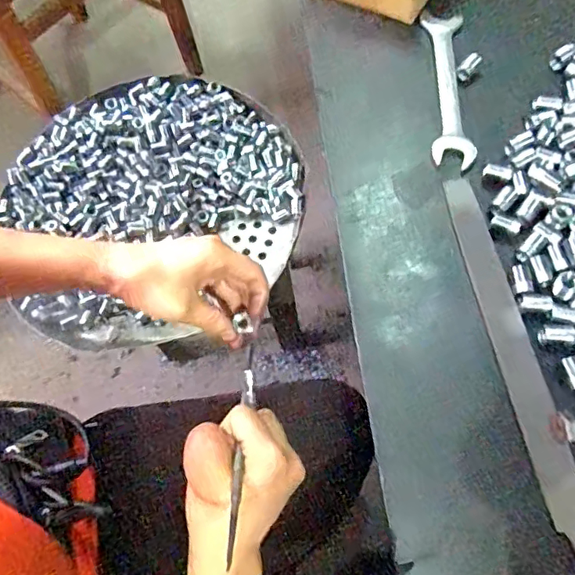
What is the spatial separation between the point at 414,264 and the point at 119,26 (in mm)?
1326

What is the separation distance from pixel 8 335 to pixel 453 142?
921mm

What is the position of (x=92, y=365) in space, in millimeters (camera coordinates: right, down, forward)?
(-373, 150, 997)

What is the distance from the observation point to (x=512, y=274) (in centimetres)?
36.2

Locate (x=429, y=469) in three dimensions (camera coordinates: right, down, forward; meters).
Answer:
(0.091, 0.117, 0.331)

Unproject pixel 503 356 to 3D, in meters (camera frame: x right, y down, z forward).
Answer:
(0.144, 0.046, 0.346)

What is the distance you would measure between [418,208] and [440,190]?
23 millimetres

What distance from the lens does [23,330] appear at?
3.337 feet

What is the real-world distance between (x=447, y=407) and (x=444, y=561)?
0.092 meters

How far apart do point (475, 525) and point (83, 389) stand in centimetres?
83.5

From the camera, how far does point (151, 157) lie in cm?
67.5

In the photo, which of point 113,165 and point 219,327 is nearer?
point 219,327

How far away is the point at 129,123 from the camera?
69.5cm

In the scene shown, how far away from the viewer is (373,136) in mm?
598

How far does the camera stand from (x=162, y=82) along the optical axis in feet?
2.332

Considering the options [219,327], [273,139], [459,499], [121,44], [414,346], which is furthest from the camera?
[121,44]

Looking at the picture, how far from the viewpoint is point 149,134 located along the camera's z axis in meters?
0.693

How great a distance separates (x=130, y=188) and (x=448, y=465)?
517mm

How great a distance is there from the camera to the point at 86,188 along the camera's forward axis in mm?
675

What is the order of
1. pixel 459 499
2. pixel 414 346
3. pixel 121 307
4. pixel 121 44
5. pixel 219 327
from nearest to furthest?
1. pixel 459 499
2. pixel 414 346
3. pixel 219 327
4. pixel 121 307
5. pixel 121 44

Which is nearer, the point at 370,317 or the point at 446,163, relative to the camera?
the point at 370,317

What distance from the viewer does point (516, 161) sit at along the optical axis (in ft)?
1.316

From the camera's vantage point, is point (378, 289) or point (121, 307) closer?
point (378, 289)
